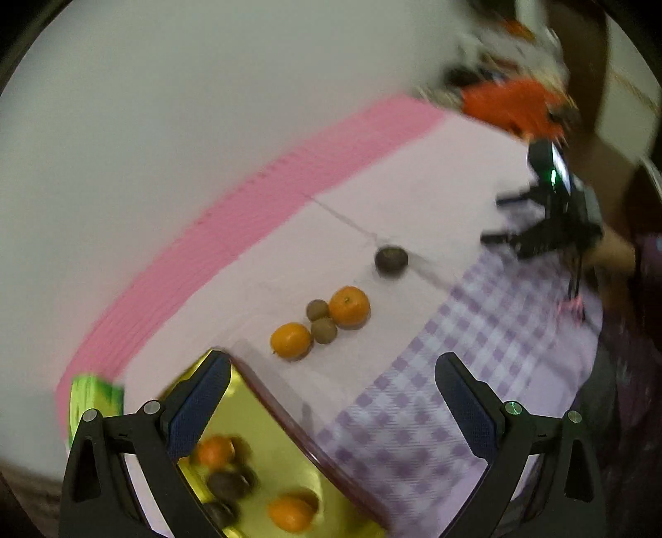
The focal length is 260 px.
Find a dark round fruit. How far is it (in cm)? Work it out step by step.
Position in the image: (391, 260)
Edge pixels: (374, 260), (408, 262)
Span in the image = sqrt((408 - 374)**2 + (262 - 260)**2) = 34 px
Physical span ~ 3.9 cm
Distance = focal length * physical span / span in the image = 260 * 3.9 / 34 = 29.8 cm
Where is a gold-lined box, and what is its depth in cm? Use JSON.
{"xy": [265, 418], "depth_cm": 22.3}
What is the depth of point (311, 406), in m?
0.225
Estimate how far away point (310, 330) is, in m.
0.256
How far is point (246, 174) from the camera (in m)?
0.435
